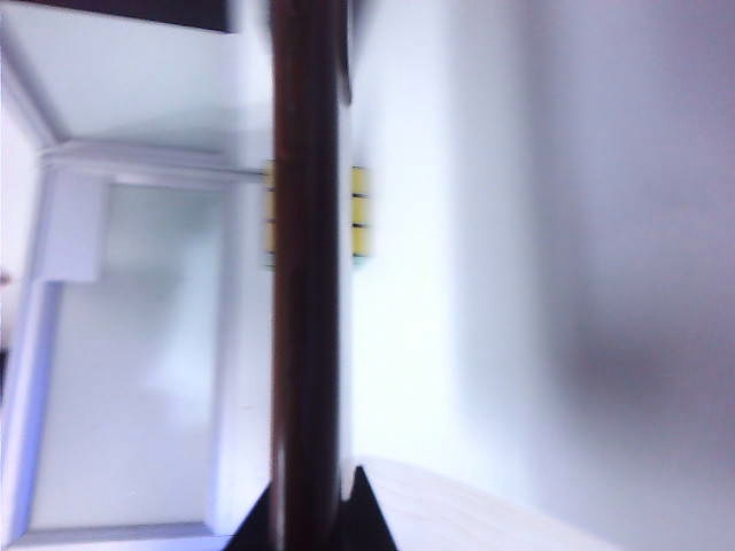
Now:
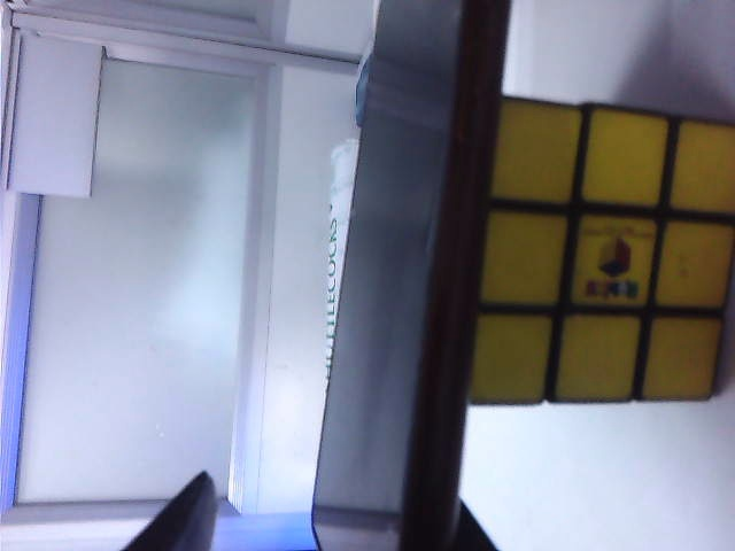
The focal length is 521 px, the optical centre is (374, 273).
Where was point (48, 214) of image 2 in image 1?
[66, 298]
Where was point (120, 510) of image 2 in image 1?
[113, 534]
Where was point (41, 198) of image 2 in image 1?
[61, 286]
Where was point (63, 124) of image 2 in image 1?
[80, 231]
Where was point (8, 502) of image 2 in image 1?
[21, 529]
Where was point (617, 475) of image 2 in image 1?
[360, 319]
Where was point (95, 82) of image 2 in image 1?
[104, 201]
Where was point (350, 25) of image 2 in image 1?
hidden
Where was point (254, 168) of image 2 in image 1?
[223, 255]
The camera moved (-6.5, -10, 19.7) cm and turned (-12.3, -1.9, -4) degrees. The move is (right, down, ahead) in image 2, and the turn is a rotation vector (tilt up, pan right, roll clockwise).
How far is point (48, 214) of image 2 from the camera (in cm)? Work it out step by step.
Same point in image 1: (66, 298)
Lens distortion: small
With the camera's turn undone = (66, 298) rotated by (12.3, 1.9, 4) degrees = (87, 165)
Parallax in y = 165 - 214 = -49 px
Pixels from centre = 165 - 273 = -108 px
Depth = (focal length · move down - pixels from centre · move ahead) / parallax = (521 · (-10) - (-108) · 19.7) / (-49) = (-5210 - (-2127.6)) / (-49) = -3082.4 / (-49) = 62.9 cm
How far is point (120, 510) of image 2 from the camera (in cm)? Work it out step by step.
Same point in image 1: (113, 534)
Lens distortion: small
With the camera's turn undone = (113, 534) rotated by (12.3, 1.9, 4) degrees = (140, 387)
Parallax in y = 387 - 510 = -123 px
Pixels from centre = 387 - 273 = 114 px
Depth = (focal length · move down - pixels from centre · move ahead) / parallax = (521 · (-10) - 114 · 19.7) / (-123) = (-5210 - 2245.8) / (-123) = -7455.8 / (-123) = 60.6 cm
